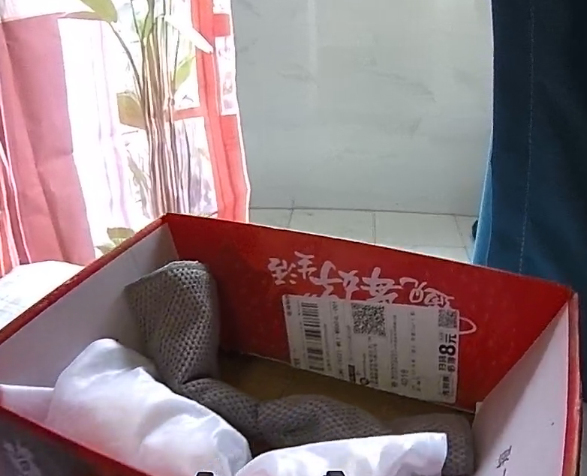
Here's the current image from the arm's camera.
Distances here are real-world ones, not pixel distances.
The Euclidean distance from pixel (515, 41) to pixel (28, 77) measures 22 in.
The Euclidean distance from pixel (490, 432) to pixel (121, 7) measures 29 in.
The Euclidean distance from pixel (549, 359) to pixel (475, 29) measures 70 in.
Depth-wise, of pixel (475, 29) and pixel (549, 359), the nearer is pixel (549, 359).
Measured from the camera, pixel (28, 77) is 25 in away.
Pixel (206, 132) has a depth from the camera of 38 in.
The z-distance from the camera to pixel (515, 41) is 14 in.
